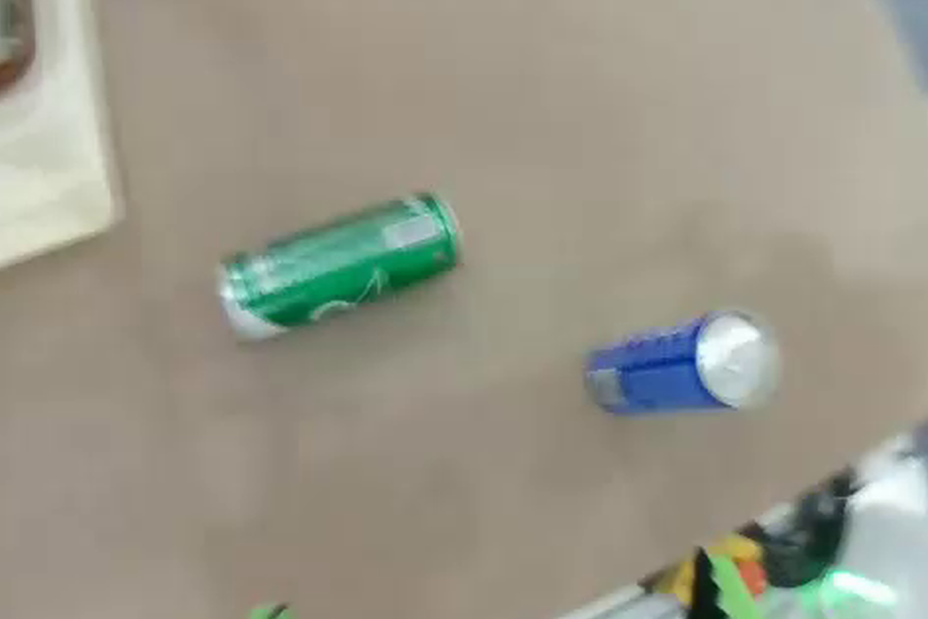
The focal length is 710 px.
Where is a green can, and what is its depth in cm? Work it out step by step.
Location: (327, 270)
Edge pixels: (224, 307), (455, 222)
Apparent size = √((455 − 224)² + (307 − 222)²) = 246 px
Physical size ≈ 13.7 cm
Depth = focal length × physical size ÷ apparent size = 710 × 13.7 ÷ 246 = 39.5 cm
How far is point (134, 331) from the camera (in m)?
0.390
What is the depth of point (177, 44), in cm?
40.3
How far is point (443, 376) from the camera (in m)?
0.441
